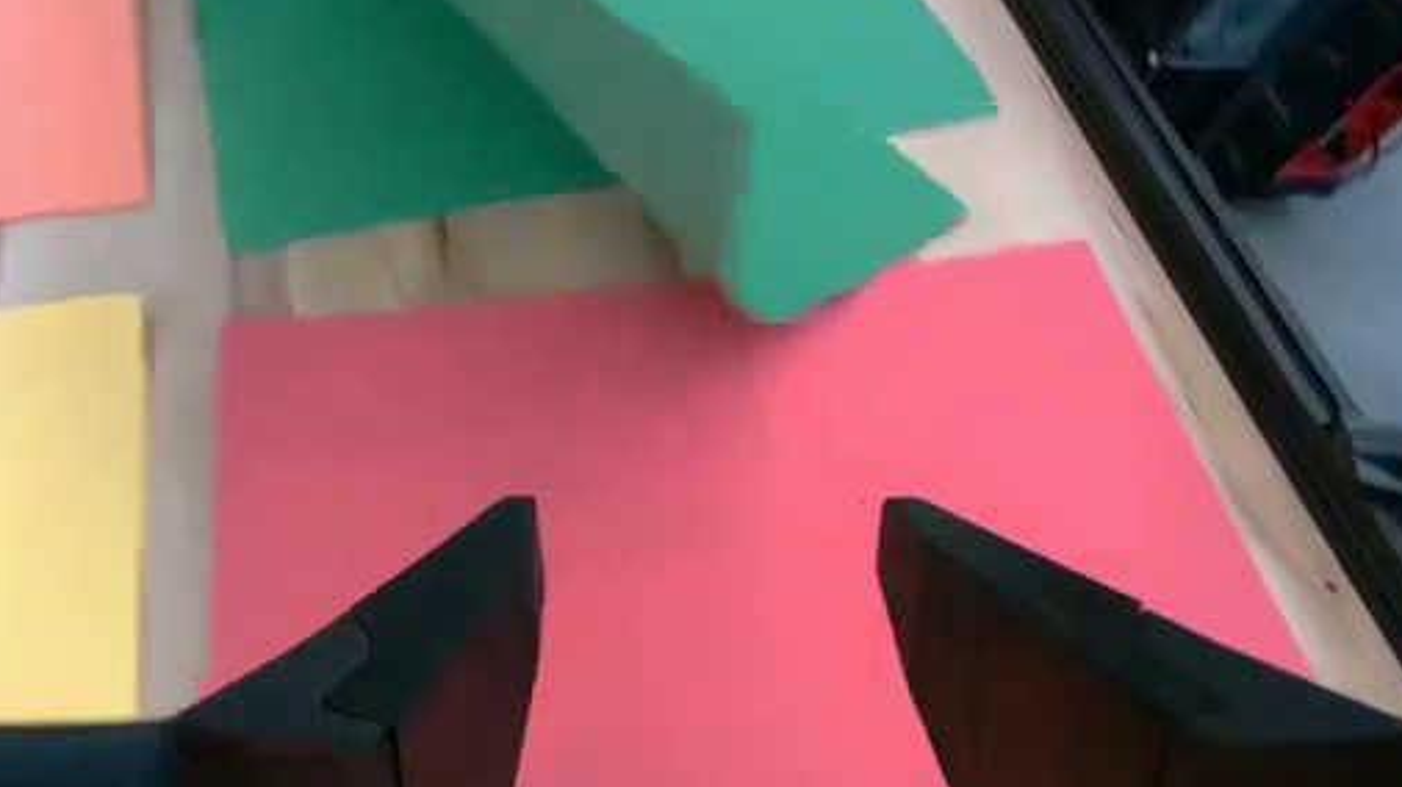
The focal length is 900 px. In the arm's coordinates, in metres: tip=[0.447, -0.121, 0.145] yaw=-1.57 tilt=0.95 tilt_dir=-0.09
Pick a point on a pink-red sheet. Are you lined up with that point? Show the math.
Pink-red sheet: pixel (699, 522)
Spot straight below the gripper: (601, 769)
Offset right in the picture ≈ 0.027 m
Offset up in the picture ≈ 0.070 m
Picture right, in the arm's axes = (cos(yaw), sin(yaw)) = (cos(-1.57), sin(-1.57)) = (0.001, -1.000)
Picture up, in the arm's axes = (-sin(yaw), cos(yaw)) = (1.000, 0.001)
Move = offset right × picture right + offset up × picture up = 0.027 × (0.001, -1.000) + 0.070 × (1.000, 0.001) = (0.070, -0.027) m
New position = tip + move = (0.447, -0.121) + (0.070, -0.027) = (0.517, -0.148) m
Length of the move = √(0.070² + (-0.027)²) = 0.075 m
Lined up (within 0.02 m)? 0.075 ≥ 0.02, so no
